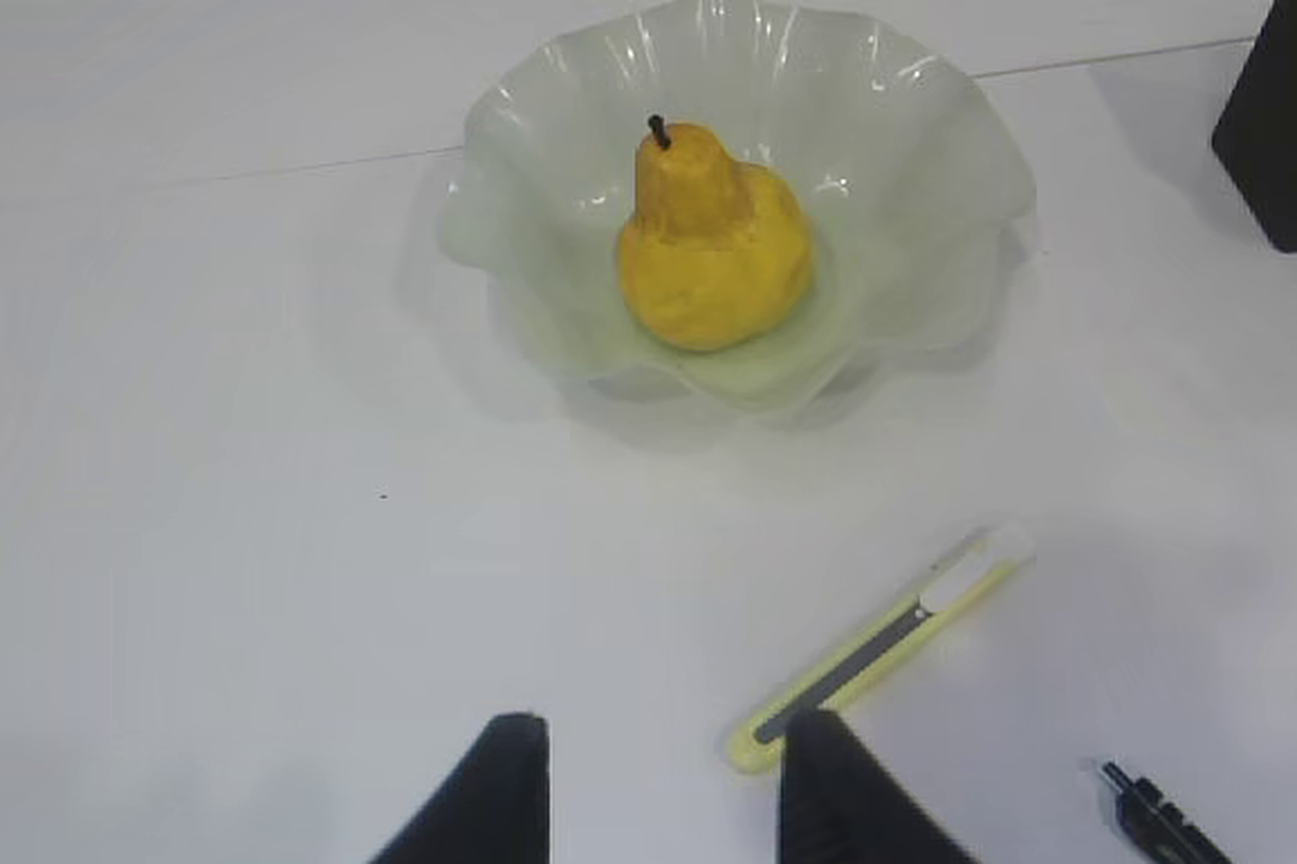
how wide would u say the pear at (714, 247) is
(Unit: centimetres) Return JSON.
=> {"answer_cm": 6.8}
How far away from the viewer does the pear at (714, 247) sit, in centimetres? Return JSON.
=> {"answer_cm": 39.0}
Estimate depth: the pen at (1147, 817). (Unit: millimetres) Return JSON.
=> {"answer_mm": 323}
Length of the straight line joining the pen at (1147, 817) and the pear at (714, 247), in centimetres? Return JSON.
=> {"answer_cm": 22.8}
